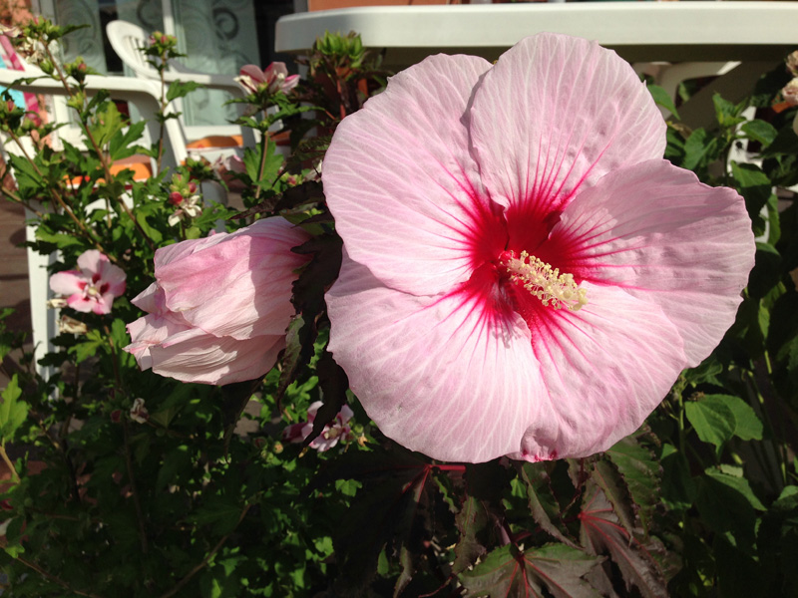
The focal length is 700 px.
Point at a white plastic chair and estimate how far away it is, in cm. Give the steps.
Position in the image: (178, 72)
Edges: (112, 22), (241, 149)
Apparent size = √((241 - 112)² + (149 - 22)²) = 181 px
Actual size ≈ 48.2 cm
Depth = focal length × actual size / apparent size = 700 × 48.2 / 181 = 186.4 cm
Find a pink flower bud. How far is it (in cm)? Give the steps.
Position in the image: (218, 305)
Edges: (141, 367), (300, 229)
Apparent size = √((300 - 141)² + (367 - 229)²) = 211 px
Actual size ≈ 11.7 cm
Depth = focal length × actual size / apparent size = 700 × 11.7 / 211 = 38.8 cm
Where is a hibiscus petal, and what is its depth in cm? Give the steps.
Position in the image: (410, 178)
Edges: (398, 288), (426, 59)
Apparent size = √((426 - 398)² + (288 - 59)²) = 231 px
Actual size ≈ 11.7 cm
Depth = focal length × actual size / apparent size = 700 × 11.7 / 231 = 35.5 cm
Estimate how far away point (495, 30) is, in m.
0.648
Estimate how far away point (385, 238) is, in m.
0.346
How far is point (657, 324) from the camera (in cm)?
36.9
